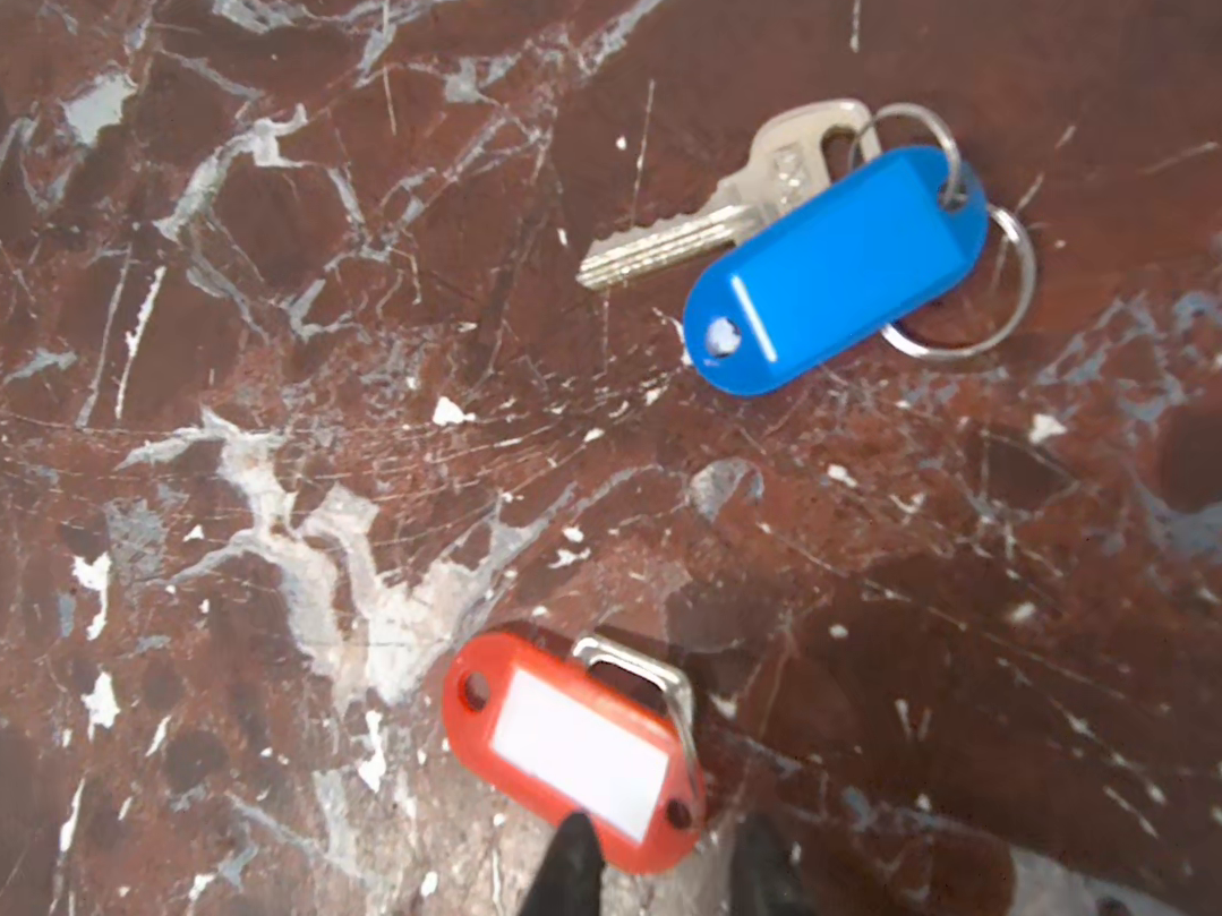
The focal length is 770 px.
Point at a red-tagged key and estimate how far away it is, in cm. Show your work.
Pixel: (558, 738)
Opposite edges: (464, 647), (704, 807)
Apparent span = √((704 - 464)² + (807 - 647)²) = 288 px
True span ≈ 4.6 cm
Depth = focal length · true span / apparent span = 770 · 4.6 / 288 = 12.3 cm
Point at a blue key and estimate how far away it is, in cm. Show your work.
Pixel: (868, 253)
Opposite edges: (692, 360), (978, 184)
Apparent span = √((978 - 692)² + (360 - 184)²) = 336 px
True span ≈ 4.9 cm
Depth = focal length · true span / apparent span = 770 · 4.9 / 336 = 11.2 cm
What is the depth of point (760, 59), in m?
0.131
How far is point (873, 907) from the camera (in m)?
0.110
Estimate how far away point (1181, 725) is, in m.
0.102
